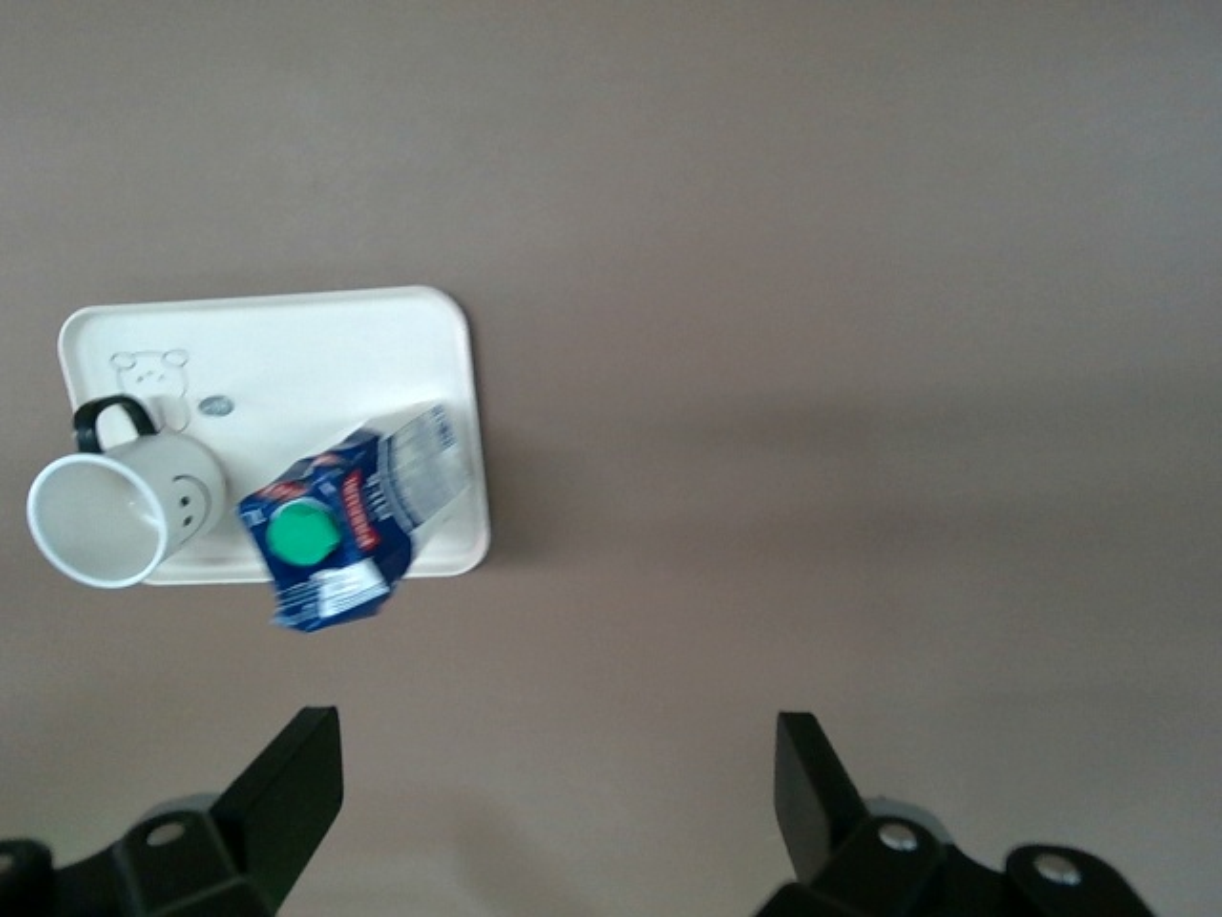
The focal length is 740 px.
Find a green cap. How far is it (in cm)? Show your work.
Pixel: (302, 533)
Edges: (278, 510), (325, 557)
Span in pixels = sqrt((325 - 278)^2 + (557 - 510)^2) = 66 px
Actual span ≈ 3.2 cm
Depth = focal length * actual span / span in pixels = 740 * 3.2 / 66 = 35.9 cm
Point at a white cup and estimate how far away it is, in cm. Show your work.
Pixel: (107, 514)
Edges: (73, 577), (170, 433)
Span in pixels = sqrt((170 - 73)^2 + (577 - 433)^2) = 174 px
Actual span ≈ 11.8 cm
Depth = focal length * actual span / span in pixels = 740 * 11.8 / 174 = 50.2 cm
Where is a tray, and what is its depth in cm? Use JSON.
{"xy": [264, 377], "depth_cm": 55.6}
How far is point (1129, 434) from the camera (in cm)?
53.6
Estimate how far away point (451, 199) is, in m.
0.516
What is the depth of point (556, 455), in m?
0.563
